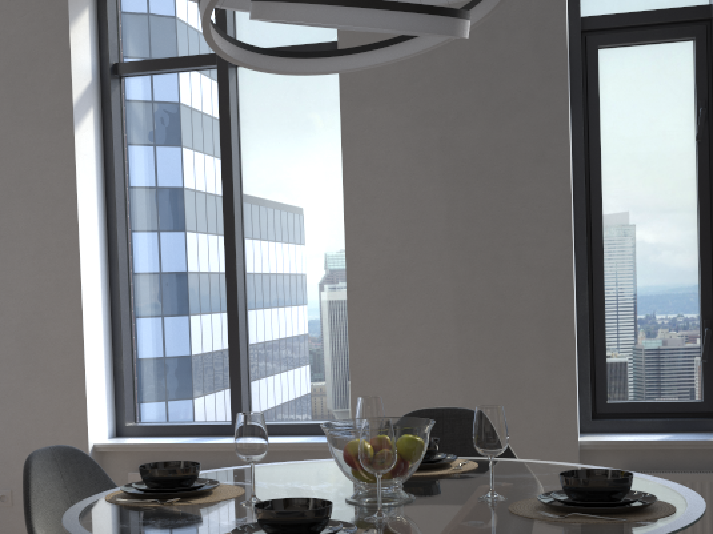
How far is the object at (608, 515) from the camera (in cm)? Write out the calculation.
Endpoints: (509, 510), (676, 510)
Real size ~ 37.1 cm
Apparent size = 676 - 509 = 167 px
Focal length ~ 1180 px
Depth = focal length * real size / apparent size = 1180 * 37.1 / 167 = 262.1 cm
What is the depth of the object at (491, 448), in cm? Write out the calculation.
Endpoints: (490, 405), (490, 501)
Real size ~ 22.7 cm
Apparent size = 501 - 405 = 96 px
Depth = focal length * real size / apparent size = 1180 * 22.7 / 96 = 279.0 cm
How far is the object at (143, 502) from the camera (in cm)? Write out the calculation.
Endpoints: (105, 498), (245, 493)
Real size ~ 36.1 cm
Apparent size = sqrt((245 - 105)**2 + (498 - 493)**2) = 140 px
Depth = focal length * real size / apparent size = 1180 * 36.1 / 140 = 304.3 cm
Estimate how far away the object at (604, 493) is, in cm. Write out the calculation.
Endpoints: (540, 494), (656, 500)
Real size ~ 25.9 cm
Apparent size = sqrt((656 - 540)**2 + (500 - 494)**2) = 116 px
Depth = focal length * real size / apparent size = 1180 * 25.9 / 116 = 263.5 cm
